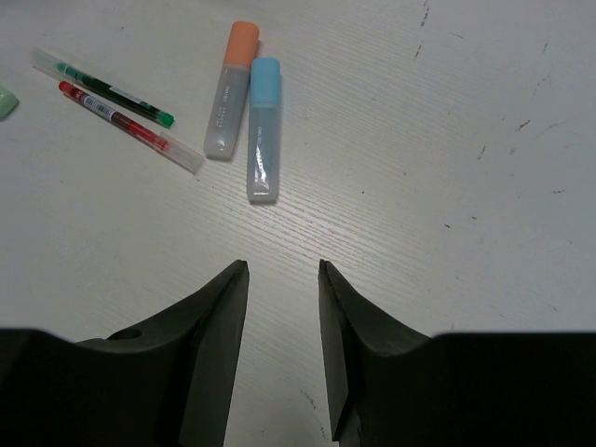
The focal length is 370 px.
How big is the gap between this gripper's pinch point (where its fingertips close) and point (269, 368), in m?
0.133

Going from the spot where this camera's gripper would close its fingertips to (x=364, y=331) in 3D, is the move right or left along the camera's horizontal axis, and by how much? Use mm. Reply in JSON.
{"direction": "right", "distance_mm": 21}

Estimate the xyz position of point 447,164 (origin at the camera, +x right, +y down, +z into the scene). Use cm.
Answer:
(11.8, -5.1, 28.7)

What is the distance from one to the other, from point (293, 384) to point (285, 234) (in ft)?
0.350

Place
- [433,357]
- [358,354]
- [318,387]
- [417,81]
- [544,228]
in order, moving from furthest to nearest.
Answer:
1. [417,81]
2. [544,228]
3. [318,387]
4. [358,354]
5. [433,357]

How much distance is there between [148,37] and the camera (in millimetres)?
320

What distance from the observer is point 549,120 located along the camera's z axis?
0.965 ft

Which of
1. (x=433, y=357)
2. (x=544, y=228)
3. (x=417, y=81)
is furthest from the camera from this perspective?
(x=417, y=81)

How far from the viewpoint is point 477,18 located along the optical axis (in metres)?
0.319

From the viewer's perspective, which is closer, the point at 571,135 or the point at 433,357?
the point at 433,357

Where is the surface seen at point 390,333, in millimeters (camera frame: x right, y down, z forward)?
(20, 22, 78)

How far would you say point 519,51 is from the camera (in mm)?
310

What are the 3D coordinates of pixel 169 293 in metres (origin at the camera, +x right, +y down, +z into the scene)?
(-0.094, 0.048, 0.268)

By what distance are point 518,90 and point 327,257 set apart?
0.214 meters

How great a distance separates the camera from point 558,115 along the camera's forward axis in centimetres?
29.5

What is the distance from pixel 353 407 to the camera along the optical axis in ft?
0.223

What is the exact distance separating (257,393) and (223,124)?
0.668ft

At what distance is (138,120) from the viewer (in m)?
0.301

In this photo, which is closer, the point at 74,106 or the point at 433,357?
the point at 433,357

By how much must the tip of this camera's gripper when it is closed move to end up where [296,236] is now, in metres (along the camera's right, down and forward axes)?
(0.005, -0.011, 0.127)

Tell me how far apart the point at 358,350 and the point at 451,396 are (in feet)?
0.109

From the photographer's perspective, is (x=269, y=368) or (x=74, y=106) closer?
(x=269, y=368)

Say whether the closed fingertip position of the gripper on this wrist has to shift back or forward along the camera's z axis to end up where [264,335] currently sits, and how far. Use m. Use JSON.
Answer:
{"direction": "forward", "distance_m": 0.110}

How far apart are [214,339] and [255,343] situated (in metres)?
0.175

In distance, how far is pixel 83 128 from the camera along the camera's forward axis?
30.0 cm

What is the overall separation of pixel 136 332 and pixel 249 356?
19.3 centimetres

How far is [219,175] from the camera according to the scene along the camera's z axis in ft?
0.946
